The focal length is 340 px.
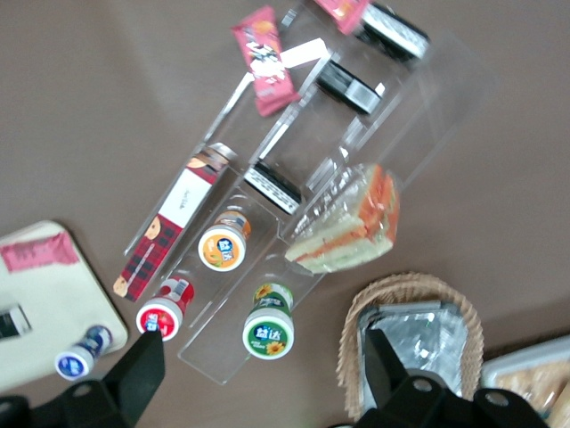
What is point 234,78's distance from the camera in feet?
1.69

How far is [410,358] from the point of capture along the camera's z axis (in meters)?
0.58

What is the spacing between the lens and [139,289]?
19.37 inches

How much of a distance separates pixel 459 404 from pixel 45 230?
67.4 centimetres

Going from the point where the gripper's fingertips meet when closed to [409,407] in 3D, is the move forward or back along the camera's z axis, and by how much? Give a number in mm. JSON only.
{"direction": "back", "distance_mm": 69}

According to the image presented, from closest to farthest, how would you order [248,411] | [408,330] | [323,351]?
[408,330]
[323,351]
[248,411]

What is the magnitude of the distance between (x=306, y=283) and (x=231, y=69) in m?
0.33

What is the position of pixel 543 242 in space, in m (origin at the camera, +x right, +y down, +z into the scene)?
(0.424, 0.047, 0.566)

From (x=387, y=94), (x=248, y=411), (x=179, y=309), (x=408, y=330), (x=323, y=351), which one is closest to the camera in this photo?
(x=179, y=309)

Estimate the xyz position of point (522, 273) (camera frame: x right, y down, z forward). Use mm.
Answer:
(400, 101, 582)

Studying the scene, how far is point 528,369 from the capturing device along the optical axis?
1.932 ft

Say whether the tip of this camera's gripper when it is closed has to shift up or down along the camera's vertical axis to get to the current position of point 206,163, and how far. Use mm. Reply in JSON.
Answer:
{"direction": "up", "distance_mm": 118}

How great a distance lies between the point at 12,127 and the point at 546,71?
2.702ft

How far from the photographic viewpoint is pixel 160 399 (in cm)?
68.4

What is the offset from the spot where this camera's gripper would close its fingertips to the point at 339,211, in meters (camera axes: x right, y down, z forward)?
(0.061, -0.056, 0.190)

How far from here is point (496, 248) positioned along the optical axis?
571mm

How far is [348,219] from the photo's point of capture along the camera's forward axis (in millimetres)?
310

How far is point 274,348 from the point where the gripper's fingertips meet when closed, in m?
0.23

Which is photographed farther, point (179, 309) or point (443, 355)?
point (443, 355)

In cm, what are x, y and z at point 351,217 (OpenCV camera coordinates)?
(5.6, 0.2, 30.9)

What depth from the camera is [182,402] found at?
685 millimetres

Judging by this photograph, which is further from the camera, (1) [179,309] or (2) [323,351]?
(2) [323,351]

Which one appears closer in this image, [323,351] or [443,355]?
[443,355]

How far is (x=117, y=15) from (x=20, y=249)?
40.9 centimetres

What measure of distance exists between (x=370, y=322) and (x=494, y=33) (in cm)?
45.7

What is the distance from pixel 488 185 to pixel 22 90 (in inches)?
29.49

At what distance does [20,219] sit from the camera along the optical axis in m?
0.59
